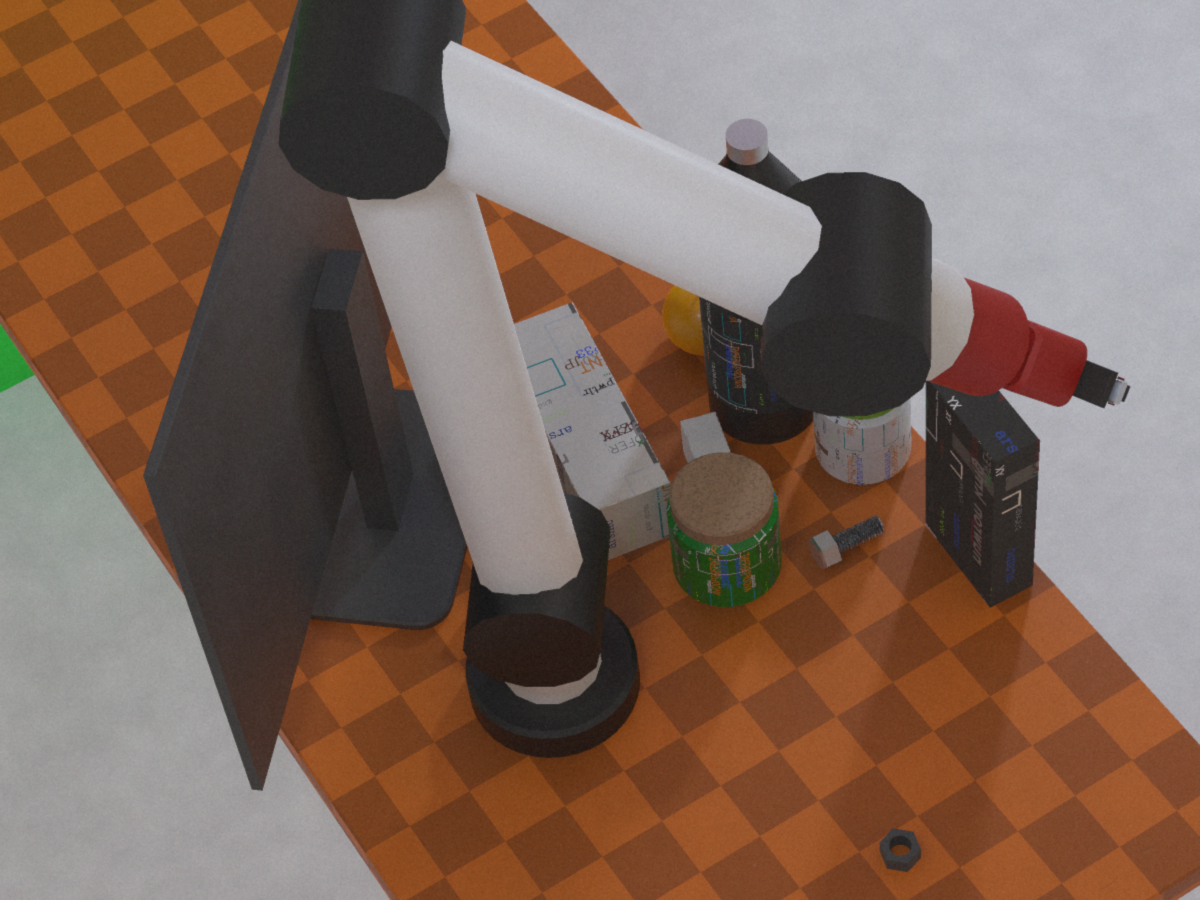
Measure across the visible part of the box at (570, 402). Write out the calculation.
Real size ≈ 20.6 cm
Opposite edges: (526, 320), (647, 544)
Size in the image = √((647 - 526)² + (544 - 320)²) = 255 px
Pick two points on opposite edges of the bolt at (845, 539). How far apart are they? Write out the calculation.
Real size ≈ 6.0 cm
Opposite edges: (812, 555), (881, 524)
Size in the image = √((881 - 812)² + (555 - 524)²) = 76 px
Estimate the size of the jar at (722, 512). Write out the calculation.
Real size ≈ 11.8 cm
Opposite edges: (716, 453), (733, 606)
Size in the image = √((733 - 716)² + (606 - 453)²) = 154 px
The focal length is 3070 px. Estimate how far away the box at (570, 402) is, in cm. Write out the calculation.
Distance from the camera = focal length × real size / size in the image = 3070 × 20.6 / 255 = 248.0 cm
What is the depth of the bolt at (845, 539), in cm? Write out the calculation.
Distance from the camera = focal length × real size / size in the image = 3070 × 6.0 / 76 = 242.4 cm
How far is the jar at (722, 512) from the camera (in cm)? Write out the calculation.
Distance from the camera = focal length × real size / size in the image = 3070 × 11.8 / 154 = 235.2 cm
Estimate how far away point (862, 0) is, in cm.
392.3
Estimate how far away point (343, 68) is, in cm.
170.3
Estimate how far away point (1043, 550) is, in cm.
339.9
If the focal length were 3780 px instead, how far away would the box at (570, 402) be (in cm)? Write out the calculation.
Distance from the camera = focal length × real size / size in the image = 3780 × 20.6 / 255 = 305.4 cm
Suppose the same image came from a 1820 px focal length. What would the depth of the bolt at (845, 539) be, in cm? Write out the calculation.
Distance from the camera = focal length × real size / size in the image = 1820 × 6.0 / 76 = 143.7 cm
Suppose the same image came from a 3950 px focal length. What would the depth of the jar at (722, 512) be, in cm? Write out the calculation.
Distance from the camera = focal length × real size / size in the image = 3950 × 11.8 / 154 = 302.7 cm
